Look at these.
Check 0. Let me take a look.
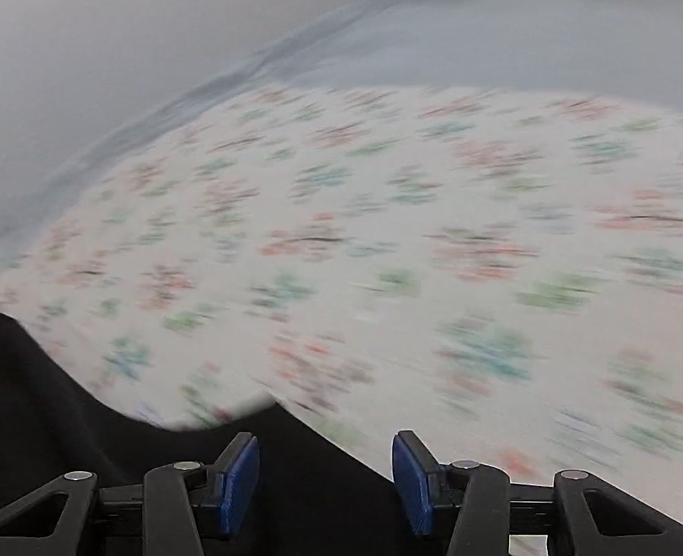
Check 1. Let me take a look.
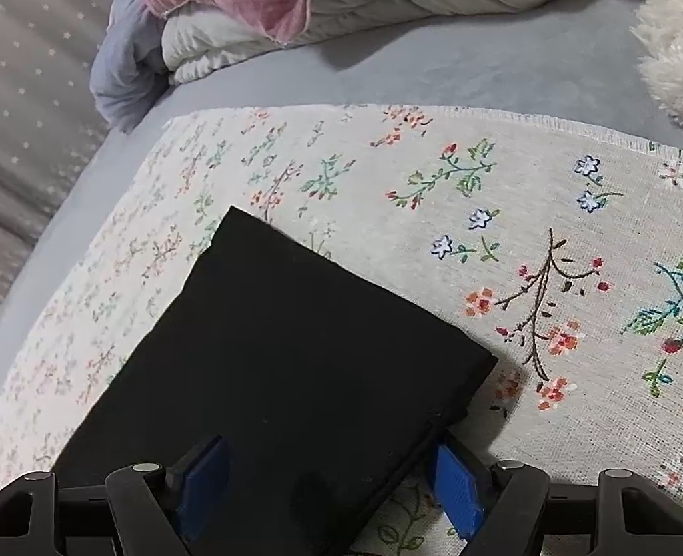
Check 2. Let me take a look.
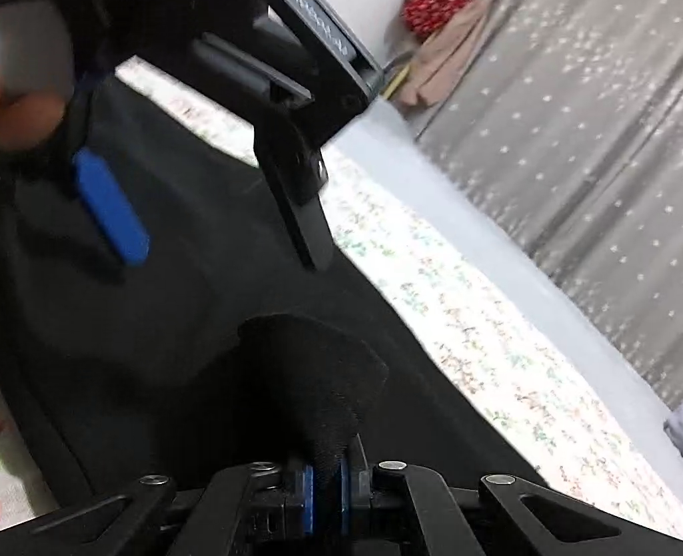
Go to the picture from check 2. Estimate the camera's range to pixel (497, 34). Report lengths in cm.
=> The depth is 224.2 cm.
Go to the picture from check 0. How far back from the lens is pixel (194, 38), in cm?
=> Its depth is about 128.6 cm.
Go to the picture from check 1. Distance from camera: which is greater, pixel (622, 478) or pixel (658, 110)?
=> My answer is pixel (658, 110).
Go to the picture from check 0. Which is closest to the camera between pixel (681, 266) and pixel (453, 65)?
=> The closer one is pixel (681, 266).
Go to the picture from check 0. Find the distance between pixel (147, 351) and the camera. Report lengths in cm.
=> I'd estimate 22.2 cm.
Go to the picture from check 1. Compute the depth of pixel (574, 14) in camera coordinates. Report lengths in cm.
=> About 19.6 cm from the camera.
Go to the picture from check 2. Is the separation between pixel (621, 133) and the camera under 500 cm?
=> yes
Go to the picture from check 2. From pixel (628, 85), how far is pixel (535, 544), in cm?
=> 253.8 cm
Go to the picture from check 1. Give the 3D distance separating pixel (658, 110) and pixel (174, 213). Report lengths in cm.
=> Somewhere around 31.3 cm.
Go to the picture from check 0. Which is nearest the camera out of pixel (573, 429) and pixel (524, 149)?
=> Pixel (573, 429).
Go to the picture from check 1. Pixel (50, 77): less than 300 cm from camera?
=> yes
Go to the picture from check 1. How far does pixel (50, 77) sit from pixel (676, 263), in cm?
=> roughly 242.2 cm
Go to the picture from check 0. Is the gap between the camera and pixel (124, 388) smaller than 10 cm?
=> no
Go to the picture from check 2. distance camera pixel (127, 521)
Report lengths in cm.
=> I'd say 6.7 cm.
